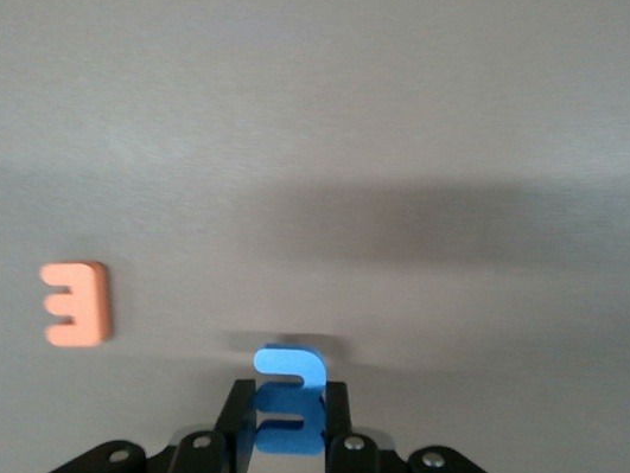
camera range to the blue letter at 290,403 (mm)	152
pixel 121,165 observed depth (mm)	169
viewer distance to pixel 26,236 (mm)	174
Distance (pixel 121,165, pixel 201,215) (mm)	34
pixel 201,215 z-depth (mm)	170
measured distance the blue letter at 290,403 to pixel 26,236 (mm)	118
